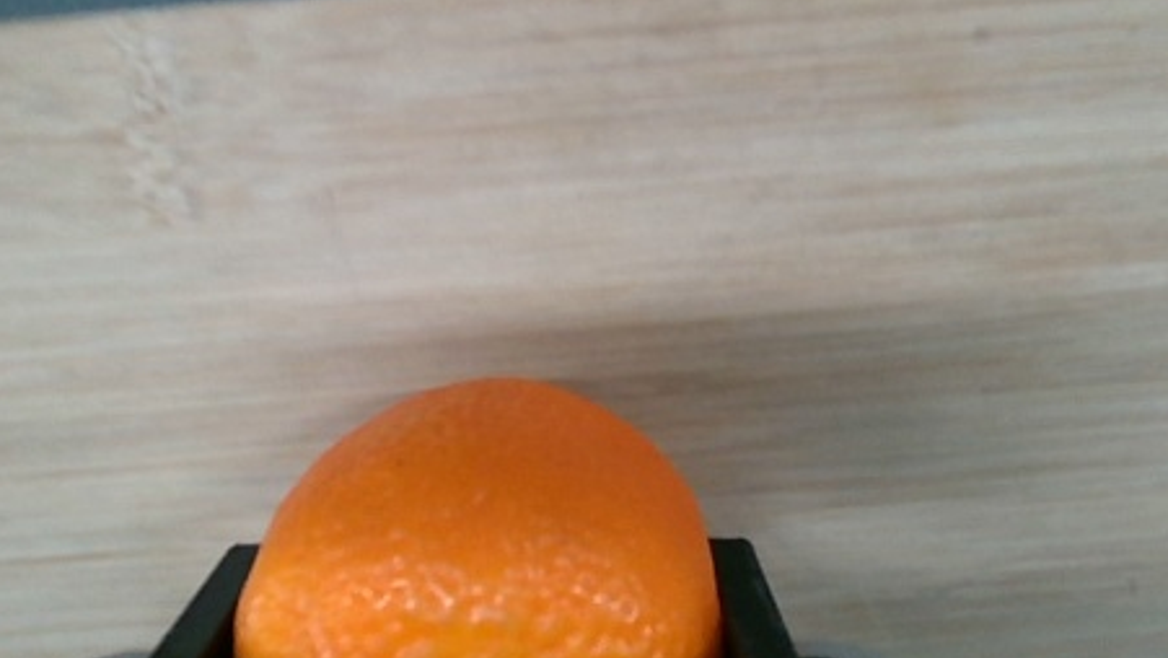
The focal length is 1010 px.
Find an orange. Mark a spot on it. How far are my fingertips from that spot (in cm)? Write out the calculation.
Where the fingertips would meet: at (493, 629), depth: about 16.4 cm
Orange: at (477, 641), depth: about 11.4 cm
Forward = object depth - fingertip depth = 11.4 - 16.4 = -5.0 cm
Right of the fingertips: about 0.1 cm
Down from the fingertips: about -1.8 cm
Total distance = sqrt(forward^2 + right^2 + down^2) = sqrt((-5.0)^2 + 0.1^2 + (-1.8)^2) = 5.3 cm
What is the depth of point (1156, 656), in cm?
17.4
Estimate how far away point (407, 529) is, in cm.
11.9
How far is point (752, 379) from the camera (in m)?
0.167
